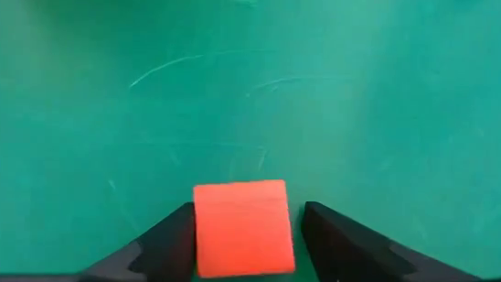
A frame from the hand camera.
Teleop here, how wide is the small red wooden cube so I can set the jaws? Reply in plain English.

To grasp the small red wooden cube, the gripper must open about 1.2 in.

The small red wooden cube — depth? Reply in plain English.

The camera sees the small red wooden cube at a depth of 3.6 in.

